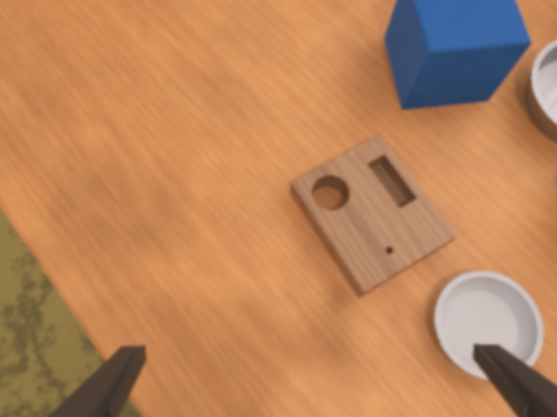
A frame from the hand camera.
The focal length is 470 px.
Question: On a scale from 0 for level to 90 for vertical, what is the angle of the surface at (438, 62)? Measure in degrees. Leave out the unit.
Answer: 90

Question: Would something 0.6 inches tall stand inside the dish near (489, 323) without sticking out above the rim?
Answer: no

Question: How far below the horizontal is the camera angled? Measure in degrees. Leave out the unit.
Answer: 69

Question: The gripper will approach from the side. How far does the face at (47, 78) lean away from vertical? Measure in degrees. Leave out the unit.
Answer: 90

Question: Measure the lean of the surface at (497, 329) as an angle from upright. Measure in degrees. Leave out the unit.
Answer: 90

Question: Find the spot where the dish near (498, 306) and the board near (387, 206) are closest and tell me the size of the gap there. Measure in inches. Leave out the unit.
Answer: 0.8

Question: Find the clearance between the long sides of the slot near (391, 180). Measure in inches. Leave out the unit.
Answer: 0.5

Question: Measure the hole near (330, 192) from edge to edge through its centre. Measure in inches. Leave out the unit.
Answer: 0.9

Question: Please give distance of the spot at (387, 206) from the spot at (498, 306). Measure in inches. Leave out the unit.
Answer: 3.4

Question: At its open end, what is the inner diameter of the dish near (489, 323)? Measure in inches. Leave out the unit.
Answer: 2.1

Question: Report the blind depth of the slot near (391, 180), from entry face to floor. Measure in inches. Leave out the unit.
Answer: 0.5

